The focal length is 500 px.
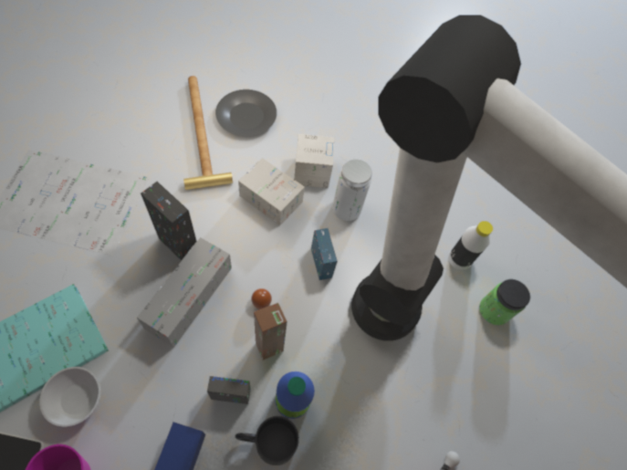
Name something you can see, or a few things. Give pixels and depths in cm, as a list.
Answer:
- jar (351,189): 102.4 cm
- box (271,191): 108.5 cm

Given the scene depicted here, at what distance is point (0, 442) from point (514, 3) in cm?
173.5

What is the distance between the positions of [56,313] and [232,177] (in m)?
0.465

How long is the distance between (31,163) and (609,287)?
133.6 centimetres

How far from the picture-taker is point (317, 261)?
3.441 feet

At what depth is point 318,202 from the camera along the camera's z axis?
1158mm

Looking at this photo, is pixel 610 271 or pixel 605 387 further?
pixel 605 387

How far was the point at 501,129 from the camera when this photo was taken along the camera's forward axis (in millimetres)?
504

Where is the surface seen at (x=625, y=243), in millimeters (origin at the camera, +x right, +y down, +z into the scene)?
(299, 8, 488)

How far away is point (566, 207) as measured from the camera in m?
0.501

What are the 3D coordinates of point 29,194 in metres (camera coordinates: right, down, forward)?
(-0.638, -0.090, 1.100)

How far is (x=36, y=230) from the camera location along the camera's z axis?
1060 mm

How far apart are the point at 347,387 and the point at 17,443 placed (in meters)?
0.601

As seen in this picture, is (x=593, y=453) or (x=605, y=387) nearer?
(x=593, y=453)

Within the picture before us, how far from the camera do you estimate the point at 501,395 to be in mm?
981

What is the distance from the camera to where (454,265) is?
3.616ft

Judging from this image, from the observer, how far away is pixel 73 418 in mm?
881

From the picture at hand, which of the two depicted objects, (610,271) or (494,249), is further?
(494,249)
